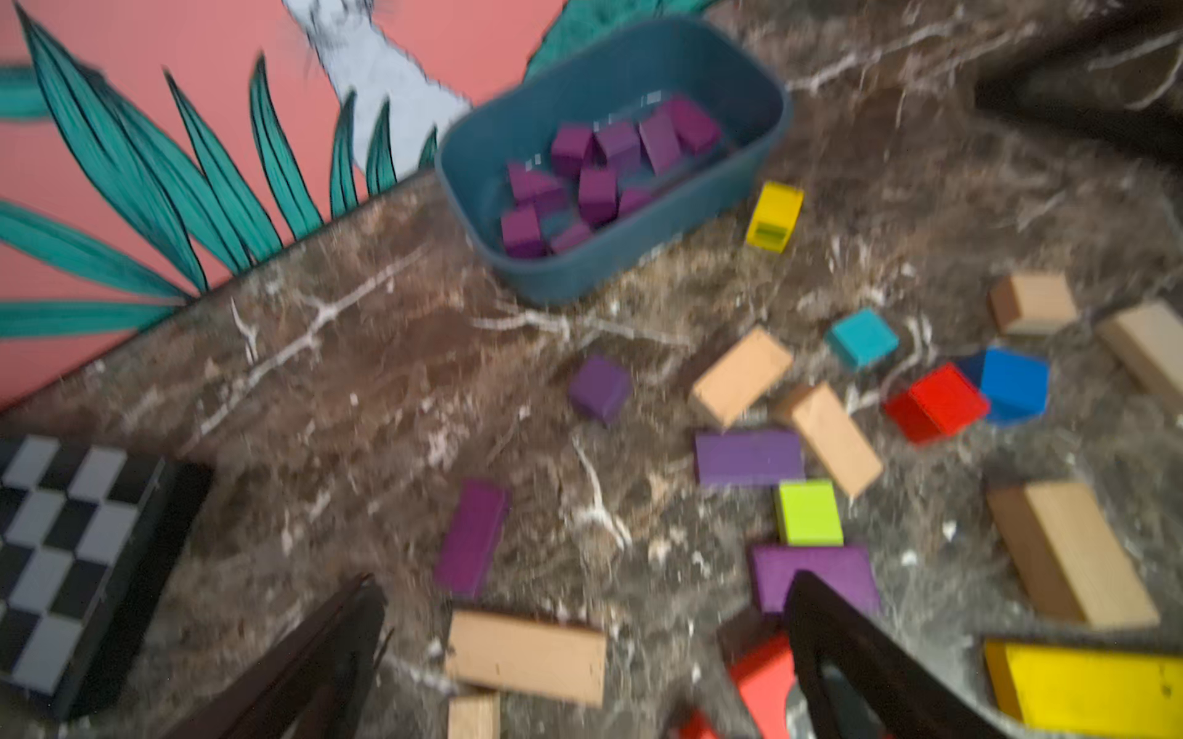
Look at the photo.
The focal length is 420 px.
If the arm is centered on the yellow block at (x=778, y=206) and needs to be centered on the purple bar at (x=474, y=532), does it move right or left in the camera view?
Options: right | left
left

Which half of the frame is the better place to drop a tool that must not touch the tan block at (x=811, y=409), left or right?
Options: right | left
left

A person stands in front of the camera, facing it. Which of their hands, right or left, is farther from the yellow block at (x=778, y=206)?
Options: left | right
right

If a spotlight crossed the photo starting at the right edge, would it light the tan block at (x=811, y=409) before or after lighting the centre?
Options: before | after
before

